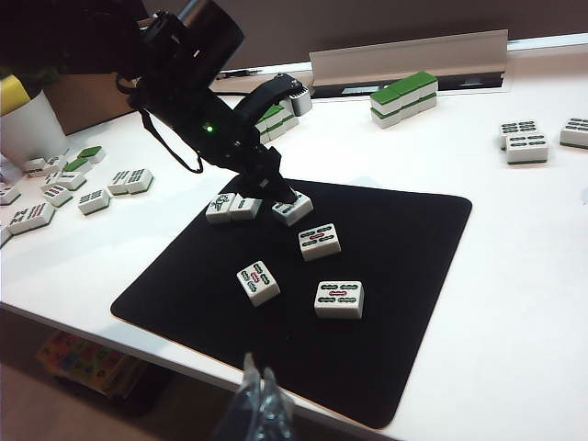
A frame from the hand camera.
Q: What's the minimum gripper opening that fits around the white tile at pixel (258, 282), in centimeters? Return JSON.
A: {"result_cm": 3.2}
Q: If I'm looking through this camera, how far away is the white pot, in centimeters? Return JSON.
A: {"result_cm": 87.3}
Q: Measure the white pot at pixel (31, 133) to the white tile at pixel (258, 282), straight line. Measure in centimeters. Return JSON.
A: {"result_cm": 71.2}
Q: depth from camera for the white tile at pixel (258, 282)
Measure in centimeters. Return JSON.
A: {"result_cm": 44.6}
